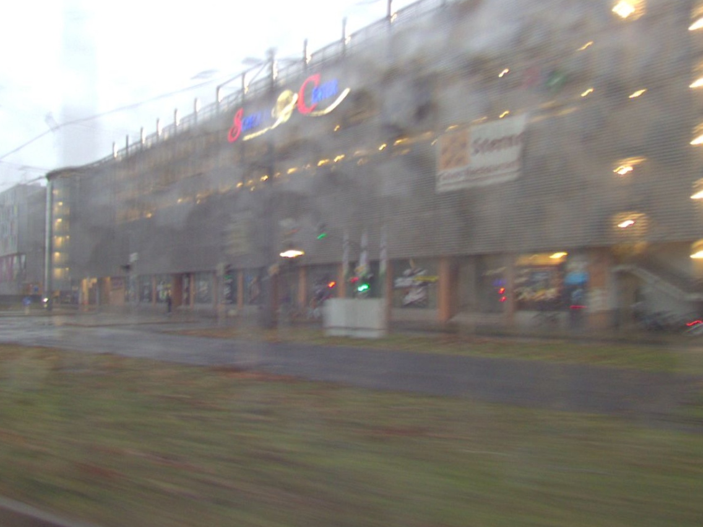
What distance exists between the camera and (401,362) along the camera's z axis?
1585 cm

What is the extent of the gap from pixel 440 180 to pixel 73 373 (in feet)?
123

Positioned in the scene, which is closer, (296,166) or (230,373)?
(230,373)

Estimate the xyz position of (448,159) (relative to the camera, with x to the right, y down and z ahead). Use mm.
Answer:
(6615, -7074, 45292)

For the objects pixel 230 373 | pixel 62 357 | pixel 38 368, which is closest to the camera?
pixel 230 373

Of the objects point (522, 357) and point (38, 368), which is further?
point (522, 357)

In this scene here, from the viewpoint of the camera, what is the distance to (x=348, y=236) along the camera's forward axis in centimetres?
5267

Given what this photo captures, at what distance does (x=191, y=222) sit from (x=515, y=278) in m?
42.7

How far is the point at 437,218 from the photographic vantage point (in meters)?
46.6

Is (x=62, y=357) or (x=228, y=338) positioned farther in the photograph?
(x=228, y=338)

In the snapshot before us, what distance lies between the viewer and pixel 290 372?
43.4 ft

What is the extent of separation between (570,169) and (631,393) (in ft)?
101

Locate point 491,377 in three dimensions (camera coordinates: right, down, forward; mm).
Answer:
(2727, 2211, 12922)

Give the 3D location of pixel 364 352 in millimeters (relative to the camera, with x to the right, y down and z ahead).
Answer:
(339, 2595, 18592)

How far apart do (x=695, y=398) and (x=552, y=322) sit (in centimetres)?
3021

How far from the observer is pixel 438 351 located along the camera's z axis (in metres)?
19.4

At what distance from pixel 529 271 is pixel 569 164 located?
22.0ft

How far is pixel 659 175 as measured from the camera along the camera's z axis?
35535mm

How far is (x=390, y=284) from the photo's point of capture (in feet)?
163

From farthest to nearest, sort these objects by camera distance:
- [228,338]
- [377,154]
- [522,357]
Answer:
[377,154], [228,338], [522,357]

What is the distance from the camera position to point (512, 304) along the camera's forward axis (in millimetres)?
41939

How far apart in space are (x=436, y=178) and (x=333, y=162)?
38.2ft

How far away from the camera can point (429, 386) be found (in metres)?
11.0
